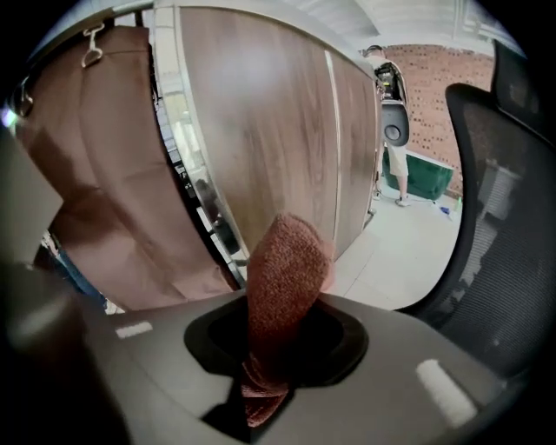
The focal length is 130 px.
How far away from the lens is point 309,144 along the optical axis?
0.254 metres

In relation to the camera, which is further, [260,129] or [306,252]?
[260,129]

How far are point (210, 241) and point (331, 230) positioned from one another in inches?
16.02

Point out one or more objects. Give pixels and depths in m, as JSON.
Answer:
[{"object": "cloth", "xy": [284, 261], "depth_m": 0.069}]

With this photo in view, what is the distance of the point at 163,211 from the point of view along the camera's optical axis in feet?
0.540

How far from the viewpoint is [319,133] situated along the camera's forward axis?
0.259 meters

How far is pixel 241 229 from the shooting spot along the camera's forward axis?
0.228 metres

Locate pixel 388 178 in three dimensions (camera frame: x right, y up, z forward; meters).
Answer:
(1.745, 0.694, 1.665)

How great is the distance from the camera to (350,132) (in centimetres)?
33.3

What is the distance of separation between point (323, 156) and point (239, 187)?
0.228m

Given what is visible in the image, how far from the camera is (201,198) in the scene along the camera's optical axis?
164 millimetres

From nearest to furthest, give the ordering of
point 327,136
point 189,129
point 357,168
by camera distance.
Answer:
point 189,129
point 327,136
point 357,168

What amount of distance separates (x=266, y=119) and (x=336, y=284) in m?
0.849

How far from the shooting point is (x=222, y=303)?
0.232 feet

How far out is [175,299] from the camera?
0.235 metres

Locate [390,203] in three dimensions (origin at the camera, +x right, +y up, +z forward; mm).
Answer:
(1381, 229, 1326)

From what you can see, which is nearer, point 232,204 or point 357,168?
point 232,204

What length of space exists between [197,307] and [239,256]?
192 mm
